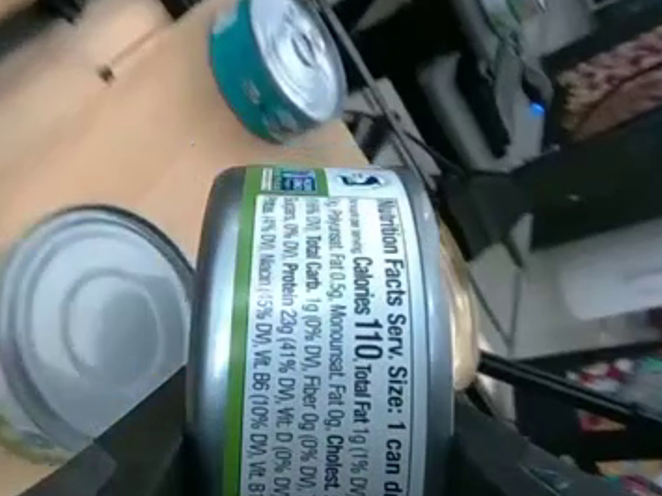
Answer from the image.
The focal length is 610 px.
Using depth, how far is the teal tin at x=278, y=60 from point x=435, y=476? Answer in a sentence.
The distance of the teal tin at x=278, y=60 from point x=435, y=476 is about 284mm.

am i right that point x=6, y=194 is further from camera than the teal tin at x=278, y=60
No.

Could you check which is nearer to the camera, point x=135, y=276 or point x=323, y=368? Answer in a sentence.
Of the two, point x=135, y=276 and point x=323, y=368, the one nearest the camera is point x=323, y=368.

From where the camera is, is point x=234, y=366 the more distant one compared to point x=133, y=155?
No.

